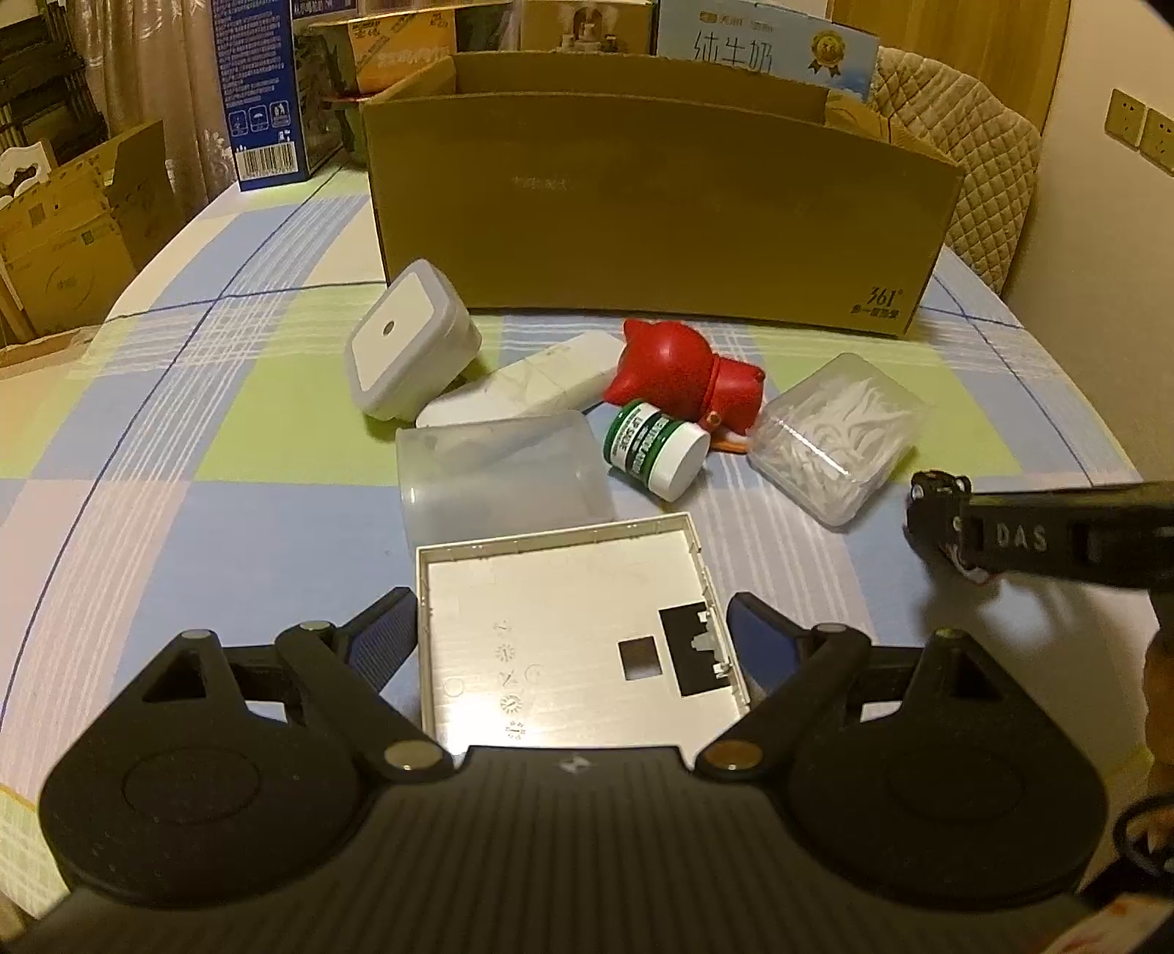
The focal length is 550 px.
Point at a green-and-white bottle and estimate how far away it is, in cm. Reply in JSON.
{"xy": [654, 448], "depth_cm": 20.2}
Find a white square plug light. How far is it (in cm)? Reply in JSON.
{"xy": [404, 346], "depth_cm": 21.7}
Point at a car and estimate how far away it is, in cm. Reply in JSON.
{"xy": [932, 507], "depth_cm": 18.5}
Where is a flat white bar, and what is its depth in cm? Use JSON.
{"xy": [529, 382], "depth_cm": 24.1}
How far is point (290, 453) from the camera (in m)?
0.228
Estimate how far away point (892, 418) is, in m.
0.221
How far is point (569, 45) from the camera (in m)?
0.422
